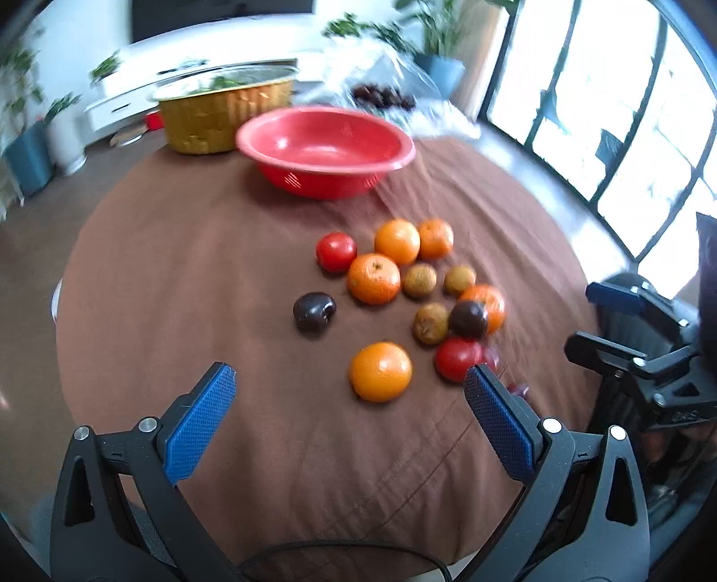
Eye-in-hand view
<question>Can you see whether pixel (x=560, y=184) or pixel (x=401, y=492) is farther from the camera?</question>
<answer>pixel (x=560, y=184)</answer>
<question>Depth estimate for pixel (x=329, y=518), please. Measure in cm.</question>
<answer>roughly 11.7 cm</answer>
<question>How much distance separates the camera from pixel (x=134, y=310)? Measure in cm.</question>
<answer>roughly 17.6 cm</answer>
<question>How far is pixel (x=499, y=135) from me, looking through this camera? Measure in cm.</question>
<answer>roughly 190.8 cm</answer>
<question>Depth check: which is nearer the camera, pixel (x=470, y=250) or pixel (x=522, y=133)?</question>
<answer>pixel (x=470, y=250)</answer>
